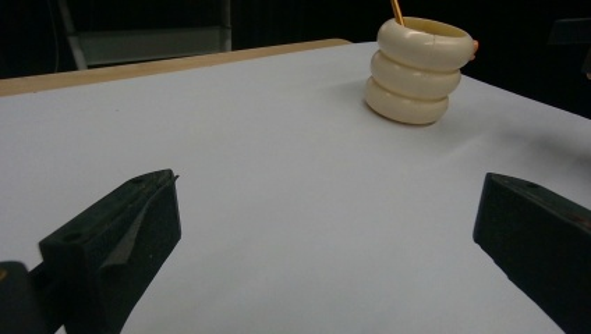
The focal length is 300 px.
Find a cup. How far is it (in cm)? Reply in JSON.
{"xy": [424, 53], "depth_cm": 29.6}
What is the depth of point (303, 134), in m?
0.310
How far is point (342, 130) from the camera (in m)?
0.326
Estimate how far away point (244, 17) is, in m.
1.790
